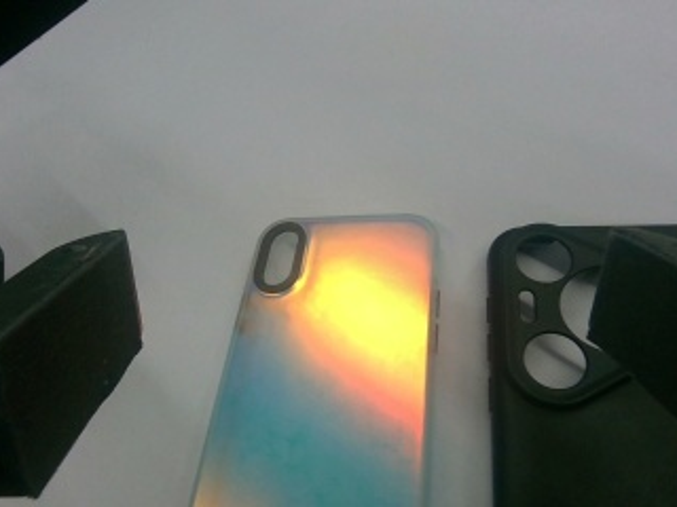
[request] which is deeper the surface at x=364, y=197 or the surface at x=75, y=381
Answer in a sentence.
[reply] The surface at x=364, y=197, it's more distant.
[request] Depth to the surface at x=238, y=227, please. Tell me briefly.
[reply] 21.1 cm or so.
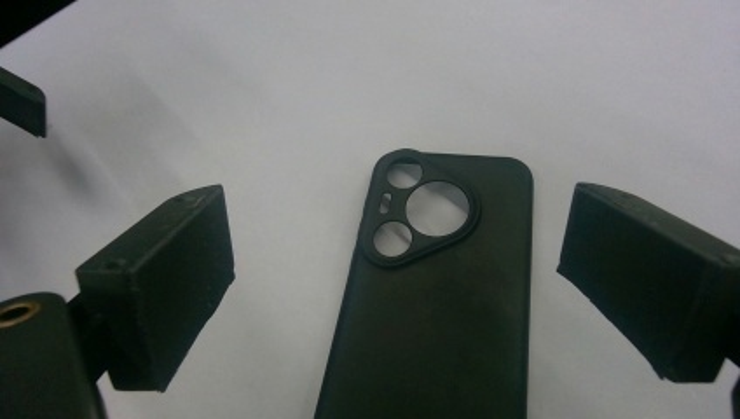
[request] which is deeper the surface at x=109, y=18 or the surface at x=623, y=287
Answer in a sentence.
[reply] The surface at x=109, y=18, it's more distant.
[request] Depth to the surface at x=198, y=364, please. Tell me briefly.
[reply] 17.4 cm or so.
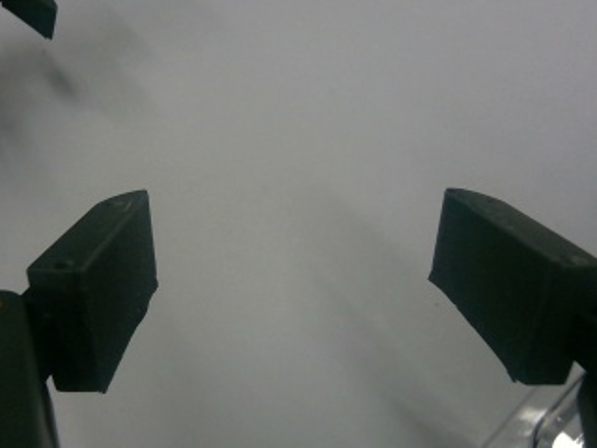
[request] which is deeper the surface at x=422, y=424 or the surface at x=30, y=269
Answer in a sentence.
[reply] The surface at x=422, y=424, it's more distant.
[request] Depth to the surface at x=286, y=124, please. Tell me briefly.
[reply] 23.6 cm or so.
